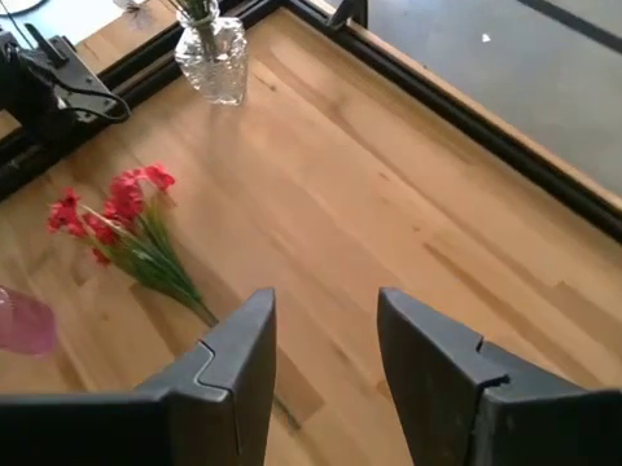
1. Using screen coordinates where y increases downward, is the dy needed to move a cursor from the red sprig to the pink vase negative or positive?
positive
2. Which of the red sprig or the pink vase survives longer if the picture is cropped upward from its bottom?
the red sprig
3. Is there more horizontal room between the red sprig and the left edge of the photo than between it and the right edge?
no
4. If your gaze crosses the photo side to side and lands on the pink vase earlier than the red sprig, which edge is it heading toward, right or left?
right
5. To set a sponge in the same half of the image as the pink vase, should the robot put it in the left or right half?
left
